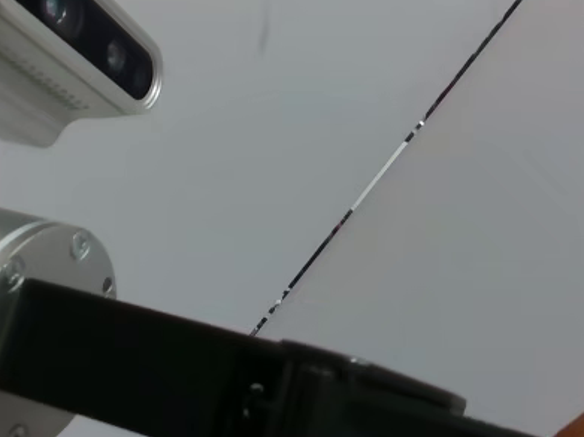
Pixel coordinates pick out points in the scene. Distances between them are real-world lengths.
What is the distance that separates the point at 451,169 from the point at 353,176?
90mm

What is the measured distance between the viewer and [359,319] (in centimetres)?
71.3

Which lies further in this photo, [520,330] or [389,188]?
[389,188]

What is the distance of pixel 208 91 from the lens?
2.356 ft

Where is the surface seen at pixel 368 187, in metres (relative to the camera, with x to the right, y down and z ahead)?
(0.066, -0.027, 0.786)

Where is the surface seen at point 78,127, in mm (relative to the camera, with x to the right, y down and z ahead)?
(-162, -69, 690)

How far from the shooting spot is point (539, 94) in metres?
0.709

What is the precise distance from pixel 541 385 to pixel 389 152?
0.271 metres

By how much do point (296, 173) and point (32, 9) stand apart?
57.5cm

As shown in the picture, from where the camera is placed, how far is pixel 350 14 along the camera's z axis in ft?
2.427

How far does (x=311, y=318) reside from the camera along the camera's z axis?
758 millimetres

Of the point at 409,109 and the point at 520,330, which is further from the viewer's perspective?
the point at 409,109

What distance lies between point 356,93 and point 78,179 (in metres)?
0.239

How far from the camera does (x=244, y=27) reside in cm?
71.3

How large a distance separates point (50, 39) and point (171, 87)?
0.514m

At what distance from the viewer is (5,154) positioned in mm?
677

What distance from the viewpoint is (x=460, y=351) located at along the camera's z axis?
0.623 m

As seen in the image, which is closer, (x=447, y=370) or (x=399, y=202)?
(x=447, y=370)

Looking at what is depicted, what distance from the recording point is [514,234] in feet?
2.127

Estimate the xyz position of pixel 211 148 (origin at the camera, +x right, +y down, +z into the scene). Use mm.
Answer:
(-65, -57, 732)

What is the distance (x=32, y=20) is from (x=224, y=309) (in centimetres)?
59.7
